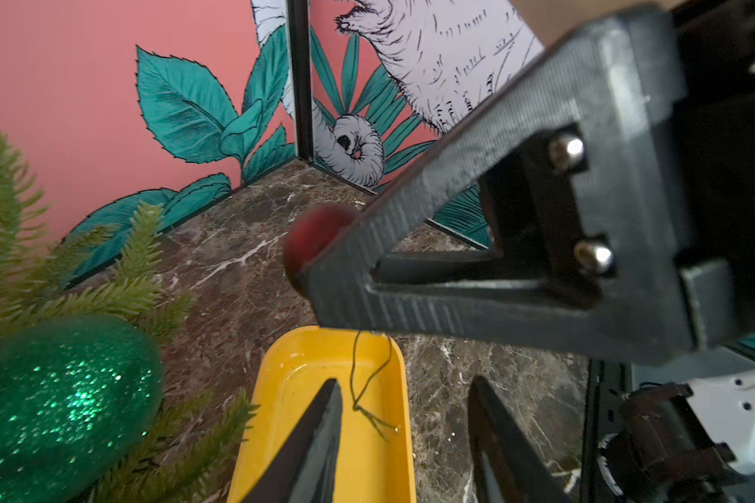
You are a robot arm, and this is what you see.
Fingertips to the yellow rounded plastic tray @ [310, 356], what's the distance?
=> Approx. 363 mm
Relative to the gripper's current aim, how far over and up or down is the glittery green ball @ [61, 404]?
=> Left 108 mm / down 7 mm
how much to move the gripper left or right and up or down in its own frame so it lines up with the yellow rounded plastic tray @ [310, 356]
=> Left 123 mm / down 254 mm
